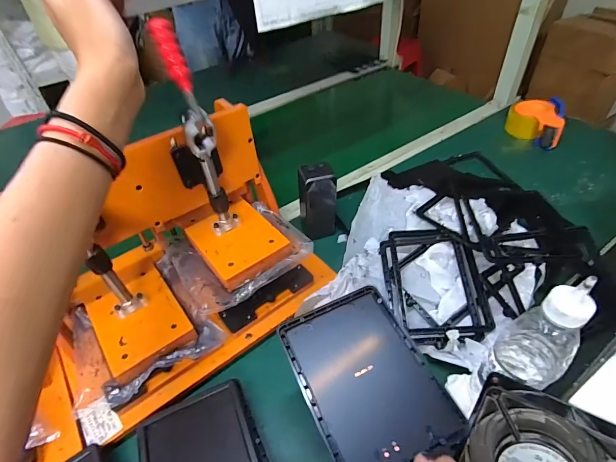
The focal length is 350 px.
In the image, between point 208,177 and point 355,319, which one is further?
point 208,177

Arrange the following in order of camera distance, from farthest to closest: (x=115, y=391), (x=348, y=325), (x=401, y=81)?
1. (x=401, y=81)
2. (x=115, y=391)
3. (x=348, y=325)

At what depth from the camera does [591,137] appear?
816mm

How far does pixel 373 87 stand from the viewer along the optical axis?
1190mm

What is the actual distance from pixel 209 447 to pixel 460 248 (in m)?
0.421

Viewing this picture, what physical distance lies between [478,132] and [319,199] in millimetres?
503

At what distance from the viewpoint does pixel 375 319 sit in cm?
36.2

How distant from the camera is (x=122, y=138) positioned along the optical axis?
0.278 metres

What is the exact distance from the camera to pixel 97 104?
25.2 cm

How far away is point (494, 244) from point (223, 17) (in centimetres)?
149.5

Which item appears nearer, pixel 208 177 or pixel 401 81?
pixel 208 177

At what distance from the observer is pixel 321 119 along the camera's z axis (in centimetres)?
110.9

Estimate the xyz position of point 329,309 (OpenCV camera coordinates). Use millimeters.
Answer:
(23, 84, 373)

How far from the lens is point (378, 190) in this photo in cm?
65.4

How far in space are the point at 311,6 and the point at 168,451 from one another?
0.601 m

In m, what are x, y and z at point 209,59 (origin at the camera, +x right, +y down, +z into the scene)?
(-0.439, -0.768, 1.618)

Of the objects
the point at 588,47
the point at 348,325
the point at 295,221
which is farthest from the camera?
the point at 588,47

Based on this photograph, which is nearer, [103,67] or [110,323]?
[103,67]

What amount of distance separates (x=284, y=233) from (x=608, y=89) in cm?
190.2

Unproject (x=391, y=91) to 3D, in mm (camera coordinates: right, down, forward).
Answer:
(286, -475, 1218)

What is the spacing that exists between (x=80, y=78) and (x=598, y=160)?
3.060ft

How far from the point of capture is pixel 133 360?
0.431 metres

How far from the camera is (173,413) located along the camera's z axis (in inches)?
15.95
